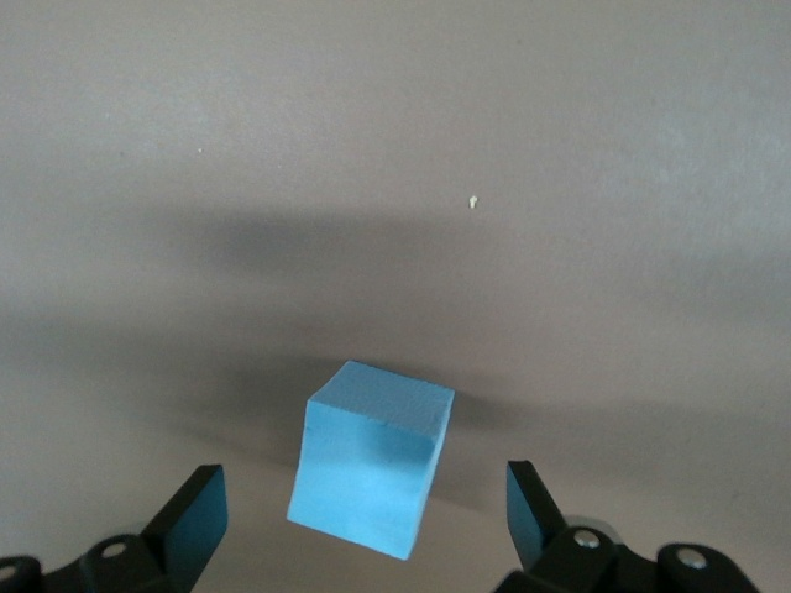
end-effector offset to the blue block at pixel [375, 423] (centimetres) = right: 0, then up: 0, then forward: 3
